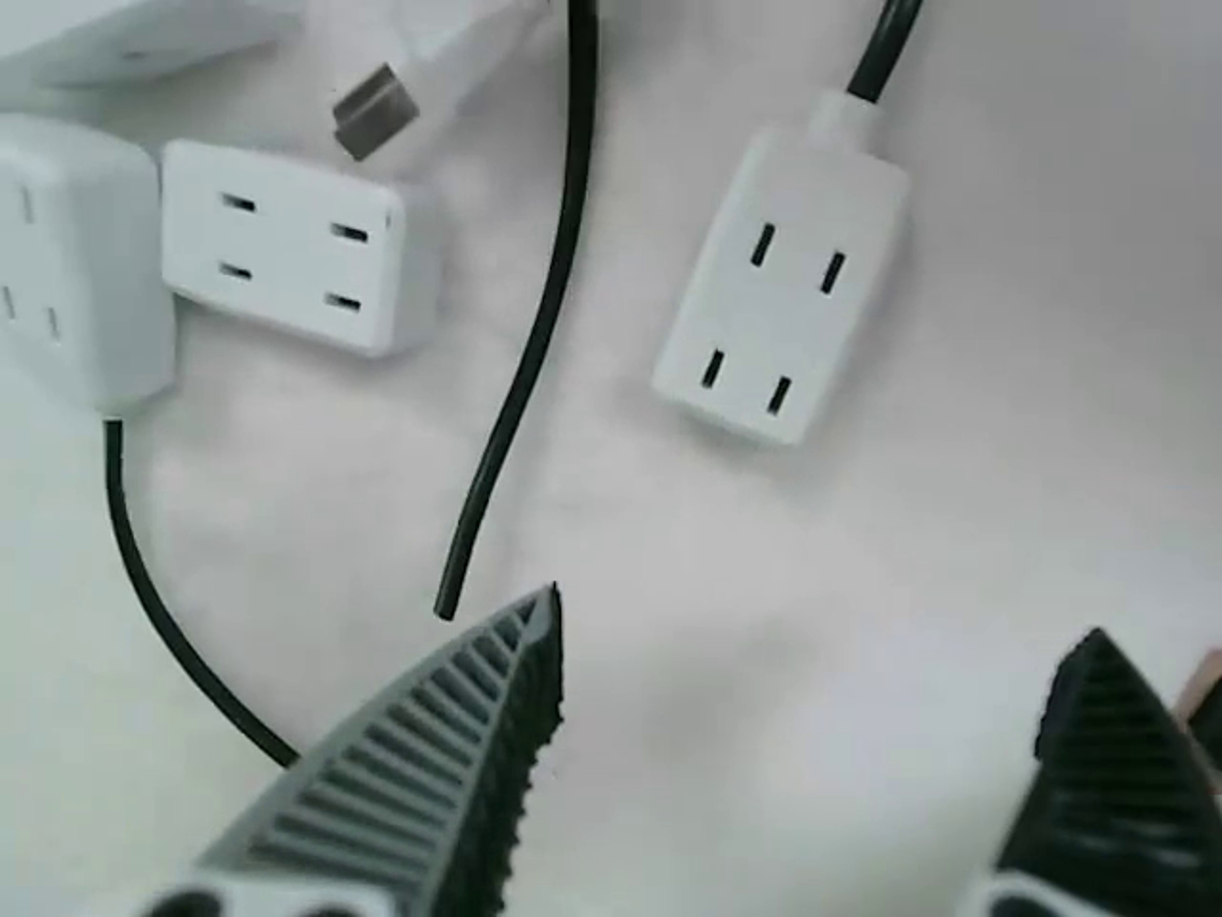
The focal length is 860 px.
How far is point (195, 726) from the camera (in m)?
0.22
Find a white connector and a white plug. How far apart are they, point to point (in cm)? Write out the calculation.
White connector: at (86, 306), depth ≈ 16.5 cm
White plug: at (799, 249), depth ≈ 14.6 cm
Difference in the image plane ≈ 13.2 cm
Depth difference = 16.5 − 14.6 = 1.9 cm
Straight-line distance = √(difference in the image plane² + depth difference²) = √(13.2² + 1.9²) = 13.3 cm
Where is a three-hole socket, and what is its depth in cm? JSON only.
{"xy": [350, 234], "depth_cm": 15.0}
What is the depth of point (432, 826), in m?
0.08
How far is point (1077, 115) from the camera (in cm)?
14.3
